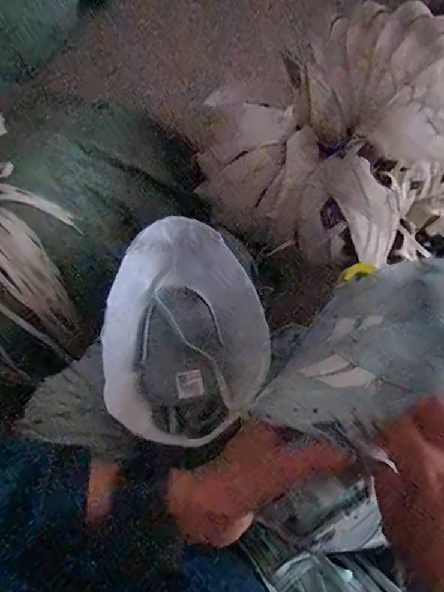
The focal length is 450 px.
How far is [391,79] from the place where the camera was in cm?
67.5

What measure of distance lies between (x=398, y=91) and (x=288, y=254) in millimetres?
297

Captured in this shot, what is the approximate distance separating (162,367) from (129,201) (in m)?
0.375

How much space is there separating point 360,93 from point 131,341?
1.733 ft

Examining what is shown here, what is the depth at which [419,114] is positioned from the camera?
0.651m

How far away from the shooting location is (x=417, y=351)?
0.391 m

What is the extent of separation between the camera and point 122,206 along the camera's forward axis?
737 mm

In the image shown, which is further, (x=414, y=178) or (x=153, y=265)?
(x=414, y=178)

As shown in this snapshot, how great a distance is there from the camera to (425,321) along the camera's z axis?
40.7 centimetres

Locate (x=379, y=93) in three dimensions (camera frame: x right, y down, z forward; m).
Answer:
(0.237, -0.305, 0.679)

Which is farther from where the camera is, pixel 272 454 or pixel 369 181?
pixel 369 181

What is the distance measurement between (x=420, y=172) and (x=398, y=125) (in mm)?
76

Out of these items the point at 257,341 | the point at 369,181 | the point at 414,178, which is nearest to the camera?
the point at 257,341

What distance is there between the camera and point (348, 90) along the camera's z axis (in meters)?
0.703

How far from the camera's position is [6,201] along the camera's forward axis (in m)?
0.612

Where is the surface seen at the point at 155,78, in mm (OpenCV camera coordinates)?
(-104, -338, 700)

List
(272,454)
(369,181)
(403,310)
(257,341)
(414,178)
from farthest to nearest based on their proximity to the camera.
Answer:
1. (414,178)
2. (369,181)
3. (257,341)
4. (403,310)
5. (272,454)

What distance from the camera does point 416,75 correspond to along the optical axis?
26.12 inches

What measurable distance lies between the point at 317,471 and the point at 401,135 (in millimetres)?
512

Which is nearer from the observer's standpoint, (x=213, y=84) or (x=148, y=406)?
(x=148, y=406)

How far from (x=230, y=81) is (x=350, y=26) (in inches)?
8.26

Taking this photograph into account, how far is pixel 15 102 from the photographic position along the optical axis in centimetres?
71.5

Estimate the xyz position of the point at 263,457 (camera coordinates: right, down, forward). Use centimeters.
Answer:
(3.3, 12.7, 35.5)
